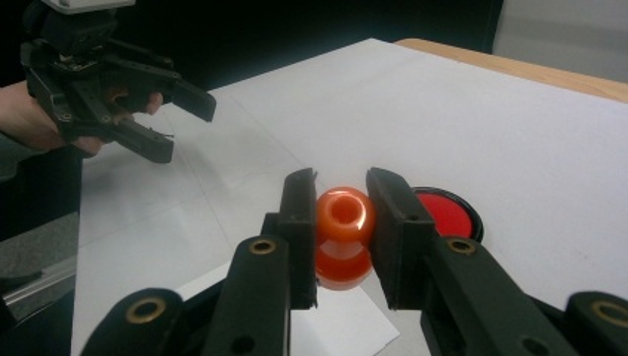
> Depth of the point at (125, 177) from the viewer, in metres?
The z-distance from the camera to the point at (125, 177) is 0.334 m.
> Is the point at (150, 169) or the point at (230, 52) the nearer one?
Looking at the point at (150, 169) and the point at (230, 52), what sits nearer the lens is the point at (150, 169).
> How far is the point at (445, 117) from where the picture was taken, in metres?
The depth of the point at (445, 117) is 0.339 m.
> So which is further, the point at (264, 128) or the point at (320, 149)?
Between the point at (264, 128) and the point at (320, 149), the more distant from the lens is the point at (264, 128).
